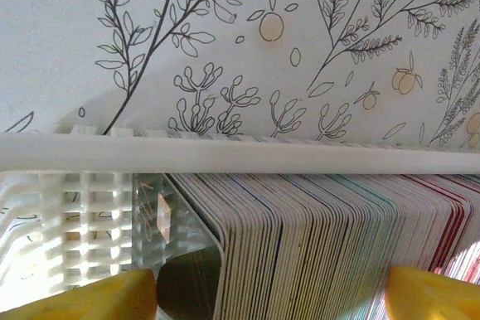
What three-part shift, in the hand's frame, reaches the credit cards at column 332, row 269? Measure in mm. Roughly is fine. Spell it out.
right fifteen millimetres, up fourteen millimetres, back nine millimetres
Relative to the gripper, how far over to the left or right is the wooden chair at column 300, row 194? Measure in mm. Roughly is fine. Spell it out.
not visible
